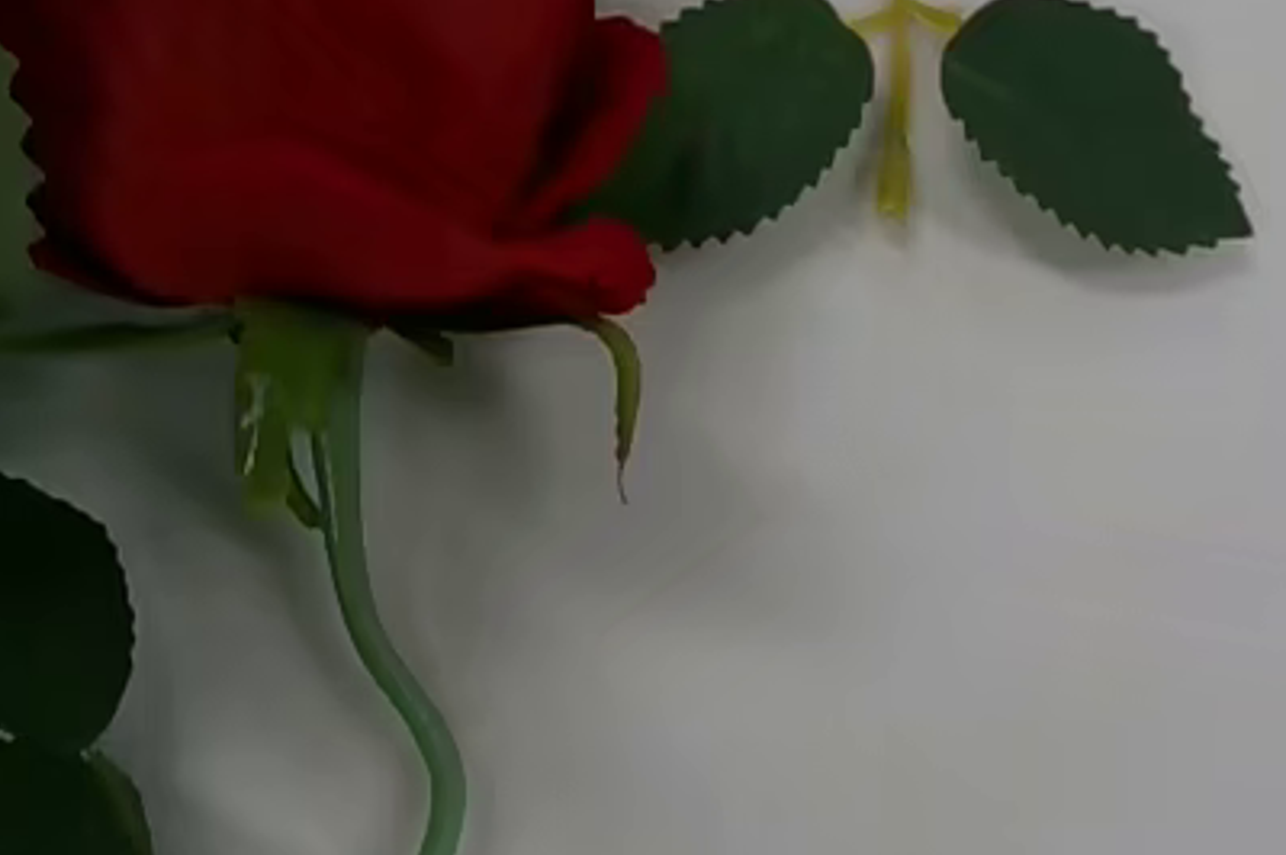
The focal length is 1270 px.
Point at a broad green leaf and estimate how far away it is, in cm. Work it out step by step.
Pixel: (1094, 120)
Edges: (1018, 186), (1178, 79)
Size in pixels = sqrt((1178 - 1018)**2 + (186 - 79)**2) = 192 px
Physical size ~ 2.6 cm
Distance from the camera = focal length * physical size / size in pixels = 1270 * 2.6 / 192 = 17.2 cm
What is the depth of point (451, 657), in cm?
17.0
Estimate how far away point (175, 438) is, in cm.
17.3
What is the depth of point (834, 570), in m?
0.17
